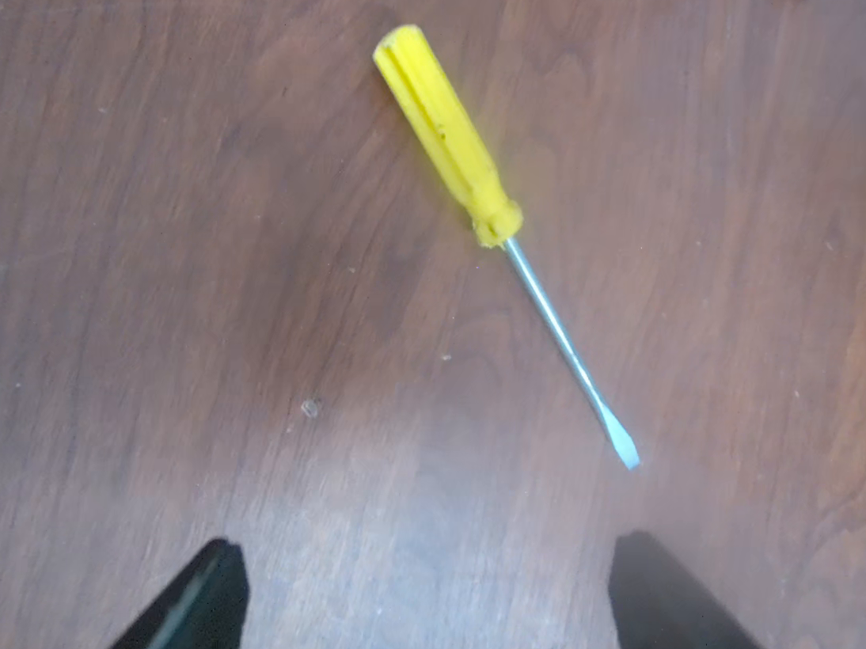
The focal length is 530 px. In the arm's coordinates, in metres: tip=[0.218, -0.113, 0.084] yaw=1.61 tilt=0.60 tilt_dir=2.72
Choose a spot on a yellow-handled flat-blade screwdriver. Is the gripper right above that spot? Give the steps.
Yellow-handled flat-blade screwdriver: at (411, 70)
Spot straight below the gripper: (364, 434)
Error right in the image ~ 0.011 m
Error up in the image ~ 0.105 m
Image right, in the arm's axes = (cos(yaw), sin(yaw)) = (cos(1.61), sin(1.61)) = (-0.039, 0.999)
Image up, in the arm's axes = (-sin(yaw), cos(yaw)) = (-0.999, -0.039)
Move = error right * image right + error up * image up = 0.011 * (-0.039, 0.999) + 0.105 * (-0.999, -0.039) = (-0.105, 0.007) m
New position = tip + move = (0.218, -0.113) + (-0.105, 0.007) = (0.113, -0.106) m
Distance to move = sqrt((-0.105)**2 + 0.007**2) = 0.105 m
Lined up (within 0.02 m)? 0.105 >= 0.02, so no
